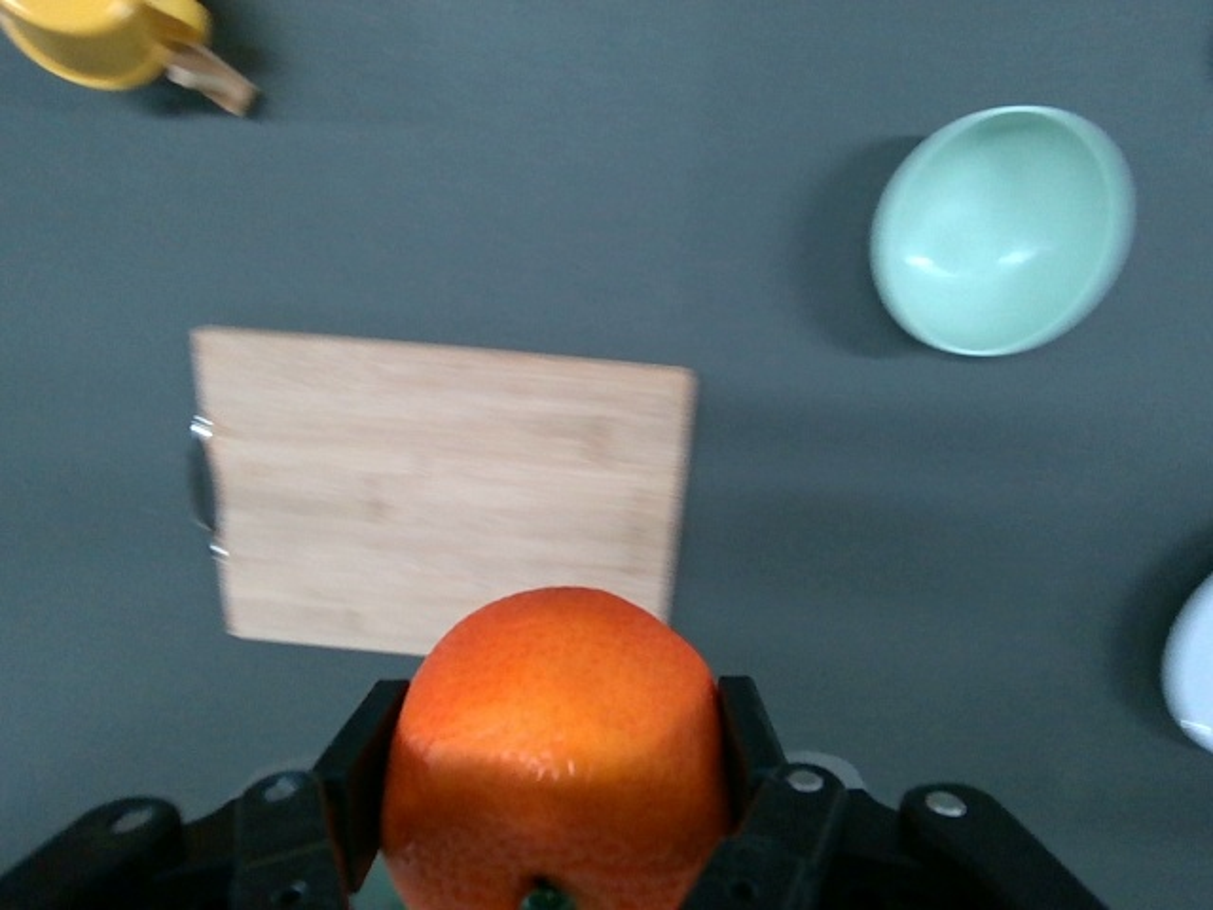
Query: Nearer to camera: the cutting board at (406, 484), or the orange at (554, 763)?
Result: orange
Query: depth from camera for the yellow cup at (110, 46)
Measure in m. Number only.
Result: 0.363
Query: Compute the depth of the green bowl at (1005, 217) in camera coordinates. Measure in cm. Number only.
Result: 44.1
